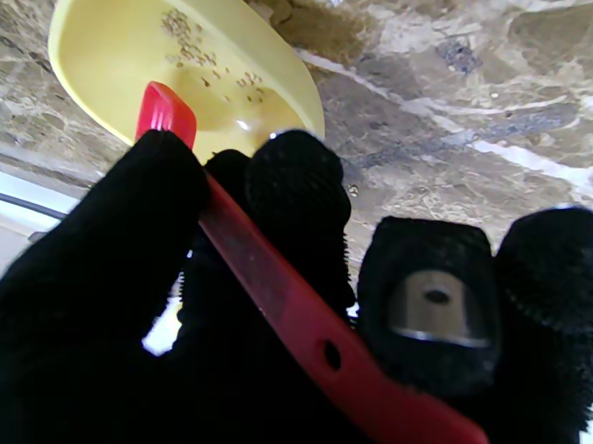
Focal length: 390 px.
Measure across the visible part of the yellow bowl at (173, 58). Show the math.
Physical span ≈ 8.9 cm
Edge pixels: (49, 28), (319, 95)
Span in pixels = √((319 - 49)² + (95 - 28)²) = 278 px
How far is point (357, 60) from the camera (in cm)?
14.6
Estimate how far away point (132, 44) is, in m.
0.143
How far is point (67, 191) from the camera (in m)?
0.400
